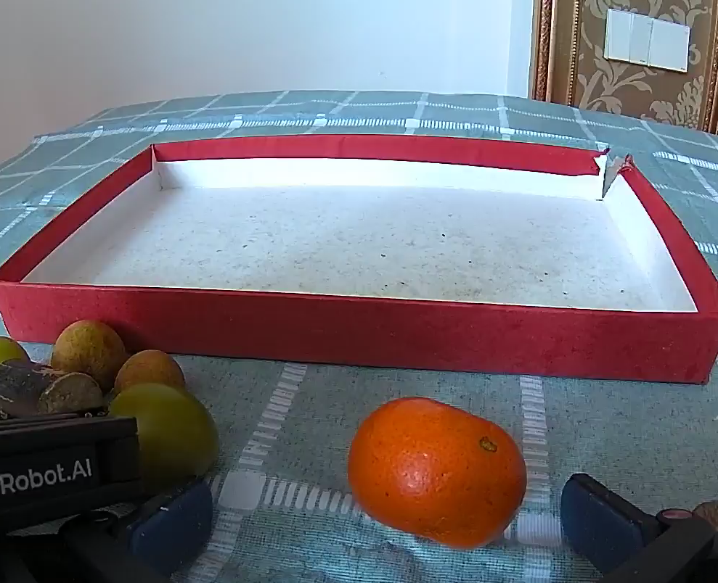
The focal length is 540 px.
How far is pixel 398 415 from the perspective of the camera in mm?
130

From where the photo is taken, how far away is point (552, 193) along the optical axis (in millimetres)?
342

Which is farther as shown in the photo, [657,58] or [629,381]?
[657,58]

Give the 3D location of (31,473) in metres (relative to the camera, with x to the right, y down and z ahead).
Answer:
(-0.057, 0.029, 0.077)

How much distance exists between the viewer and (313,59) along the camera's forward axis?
860mm

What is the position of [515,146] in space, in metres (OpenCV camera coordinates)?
(0.101, -0.097, 0.338)

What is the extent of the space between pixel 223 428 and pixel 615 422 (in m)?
0.138

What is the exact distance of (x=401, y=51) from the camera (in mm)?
862

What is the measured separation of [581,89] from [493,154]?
611 millimetres

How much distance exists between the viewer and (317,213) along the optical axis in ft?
1.049

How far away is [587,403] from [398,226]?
0.513 ft

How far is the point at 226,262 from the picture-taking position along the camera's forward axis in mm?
274

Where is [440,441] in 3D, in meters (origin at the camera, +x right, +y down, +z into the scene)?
(0.019, 0.034, 0.121)

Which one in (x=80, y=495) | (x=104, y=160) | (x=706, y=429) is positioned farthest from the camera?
(x=104, y=160)

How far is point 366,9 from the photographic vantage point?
0.822m

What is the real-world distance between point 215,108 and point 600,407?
588 mm

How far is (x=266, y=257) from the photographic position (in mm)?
277

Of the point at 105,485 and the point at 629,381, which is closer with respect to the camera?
the point at 105,485

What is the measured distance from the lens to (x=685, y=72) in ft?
2.625

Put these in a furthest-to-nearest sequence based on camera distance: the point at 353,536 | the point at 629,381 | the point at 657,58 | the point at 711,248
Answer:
the point at 657,58, the point at 711,248, the point at 629,381, the point at 353,536

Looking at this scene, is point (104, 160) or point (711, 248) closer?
point (711, 248)

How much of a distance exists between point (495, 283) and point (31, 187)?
1.364 ft

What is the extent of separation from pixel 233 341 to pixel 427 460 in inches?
4.24
